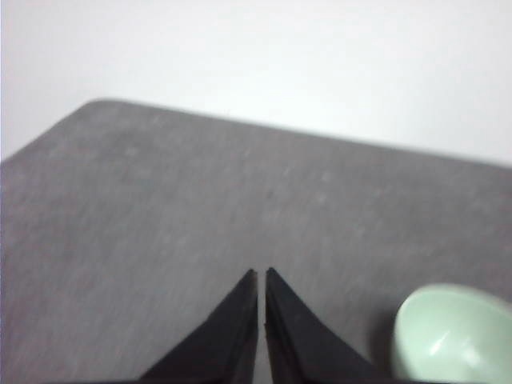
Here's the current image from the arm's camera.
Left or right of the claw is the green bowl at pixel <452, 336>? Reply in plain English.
Going by the photo, right.
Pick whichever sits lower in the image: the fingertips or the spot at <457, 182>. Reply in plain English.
In the image, the fingertips appear lower than the spot at <457, 182>.
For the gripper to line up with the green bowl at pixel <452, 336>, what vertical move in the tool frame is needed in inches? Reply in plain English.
Moving 6.2 inches down aligns it.
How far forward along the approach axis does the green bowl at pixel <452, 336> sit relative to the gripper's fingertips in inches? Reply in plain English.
5.9 inches from the fingertips.
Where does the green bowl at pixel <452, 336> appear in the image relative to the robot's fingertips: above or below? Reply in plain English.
The green bowl at pixel <452, 336> appears below the robot's fingertips in the image.
